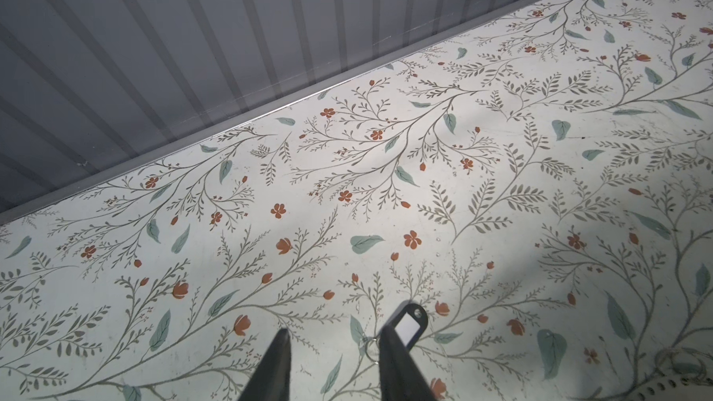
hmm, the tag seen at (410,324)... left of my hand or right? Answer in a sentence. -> Relative to my fingers, the tag seen at (410,324) is on my right.
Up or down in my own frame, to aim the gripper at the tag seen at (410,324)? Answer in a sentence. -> In the gripper's own frame, the vertical direction toward the tag seen at (410,324) is down.
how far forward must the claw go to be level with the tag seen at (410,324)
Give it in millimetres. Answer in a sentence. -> Moving straight along its axis, the tool tip reaches the level of the tag seen at (410,324) after 86 mm.
